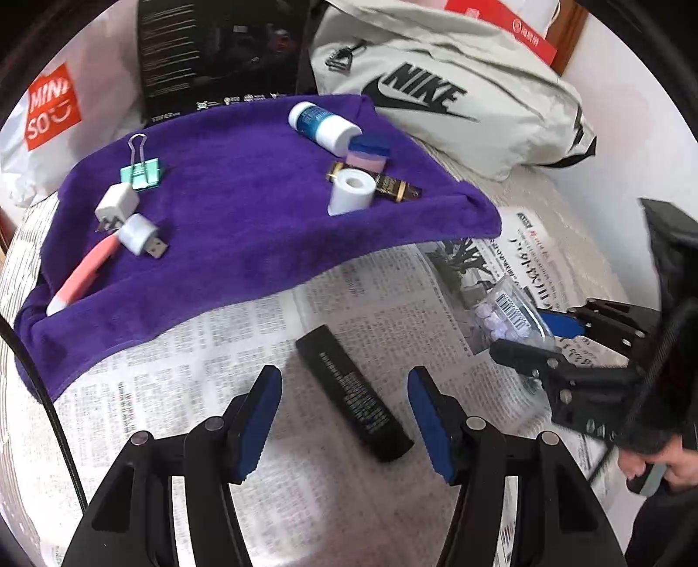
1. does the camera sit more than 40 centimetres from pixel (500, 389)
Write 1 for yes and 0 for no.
0
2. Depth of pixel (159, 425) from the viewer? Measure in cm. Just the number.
10.5
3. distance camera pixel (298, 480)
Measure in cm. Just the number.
10.8
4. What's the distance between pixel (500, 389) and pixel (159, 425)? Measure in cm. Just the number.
20.4
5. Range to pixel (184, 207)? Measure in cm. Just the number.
16.8
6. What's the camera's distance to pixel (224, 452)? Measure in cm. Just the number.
6.5
